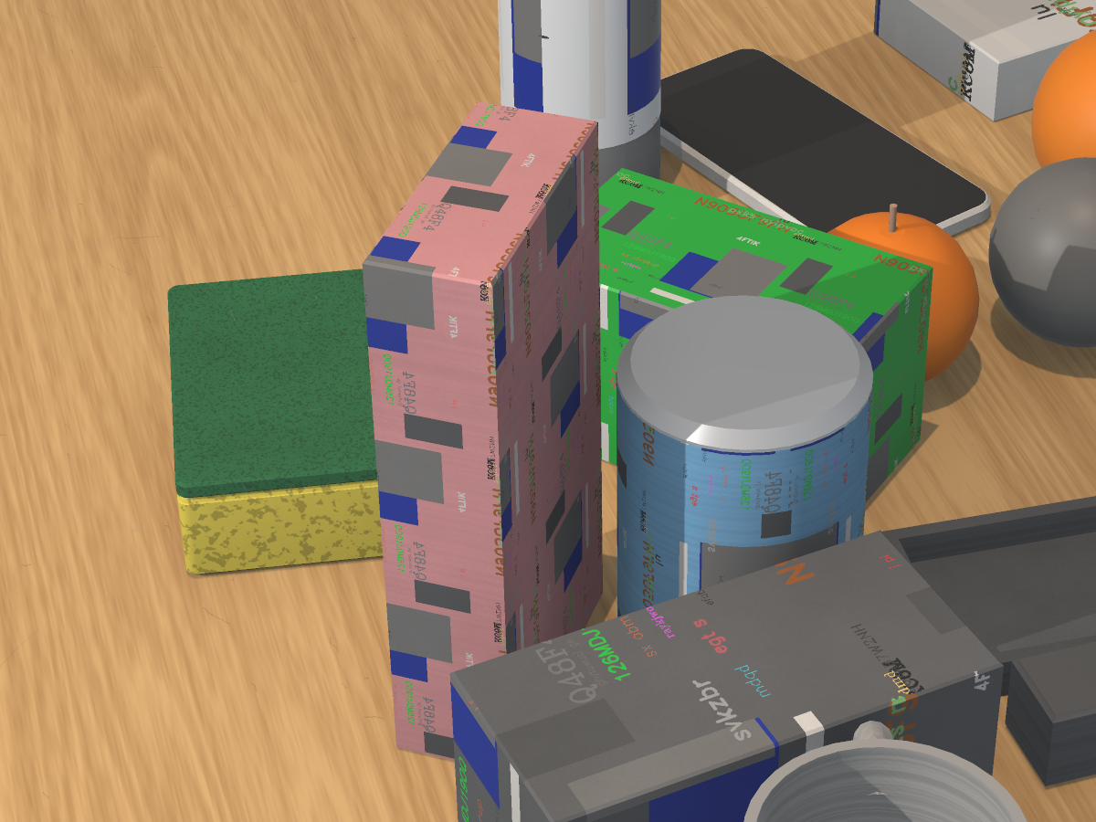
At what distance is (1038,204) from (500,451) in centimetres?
28.6

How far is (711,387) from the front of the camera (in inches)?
31.38

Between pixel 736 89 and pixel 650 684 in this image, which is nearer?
pixel 650 684

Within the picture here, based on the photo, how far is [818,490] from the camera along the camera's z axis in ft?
2.612

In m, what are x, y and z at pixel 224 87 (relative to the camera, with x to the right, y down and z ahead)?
(-0.133, -0.133, 1.155)

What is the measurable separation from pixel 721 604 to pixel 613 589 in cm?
12.2

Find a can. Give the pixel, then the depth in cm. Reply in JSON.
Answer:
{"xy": [736, 444], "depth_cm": 78.1}

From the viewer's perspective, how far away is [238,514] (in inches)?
35.08

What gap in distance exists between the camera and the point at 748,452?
30.74 inches

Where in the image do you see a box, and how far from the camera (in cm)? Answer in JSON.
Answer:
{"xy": [487, 405], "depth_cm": 74.9}

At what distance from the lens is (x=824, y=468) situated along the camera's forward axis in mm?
793

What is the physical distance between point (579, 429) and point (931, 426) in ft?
0.588

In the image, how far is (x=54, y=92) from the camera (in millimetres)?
1154

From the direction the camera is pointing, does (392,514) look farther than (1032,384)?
No

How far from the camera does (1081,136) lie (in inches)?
40.21

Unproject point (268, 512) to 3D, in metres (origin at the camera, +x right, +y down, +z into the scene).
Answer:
(-0.089, 0.032, 0.892)

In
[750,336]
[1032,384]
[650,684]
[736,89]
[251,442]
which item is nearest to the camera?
[650,684]

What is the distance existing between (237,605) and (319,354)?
0.094 m

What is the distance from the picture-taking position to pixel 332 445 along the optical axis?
35.29 inches
